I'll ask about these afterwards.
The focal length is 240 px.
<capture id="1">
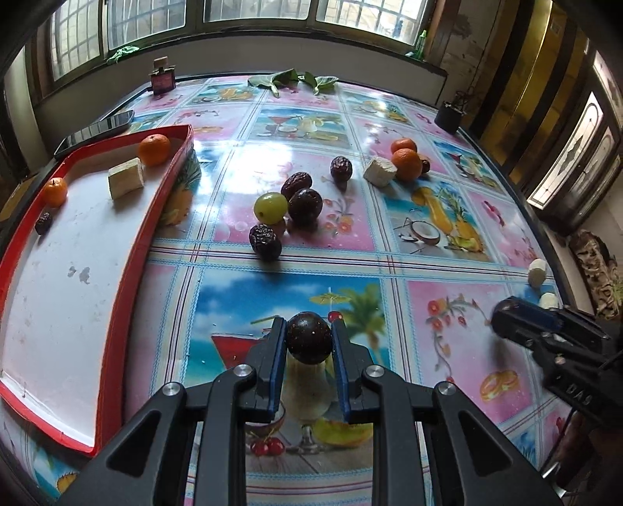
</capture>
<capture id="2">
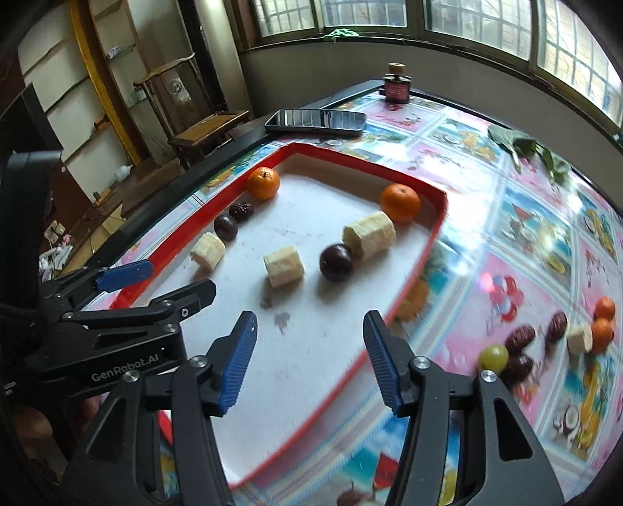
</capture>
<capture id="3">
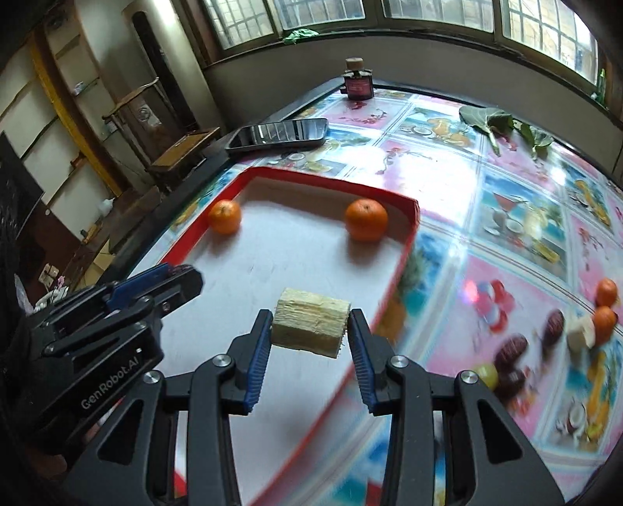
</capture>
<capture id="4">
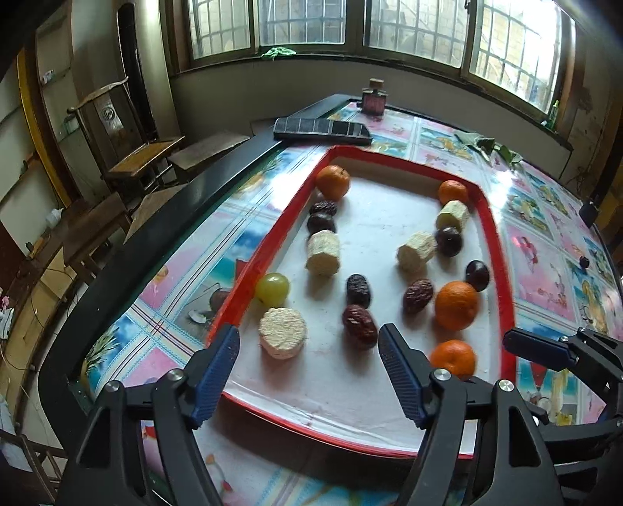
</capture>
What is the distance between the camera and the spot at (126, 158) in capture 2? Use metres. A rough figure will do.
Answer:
About 1.38 meters
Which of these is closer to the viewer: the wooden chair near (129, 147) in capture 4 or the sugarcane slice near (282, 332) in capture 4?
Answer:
The sugarcane slice
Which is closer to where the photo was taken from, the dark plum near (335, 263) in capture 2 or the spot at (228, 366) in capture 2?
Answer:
The spot at (228, 366) in capture 2
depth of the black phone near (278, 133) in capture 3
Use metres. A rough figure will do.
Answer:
About 0.35 meters
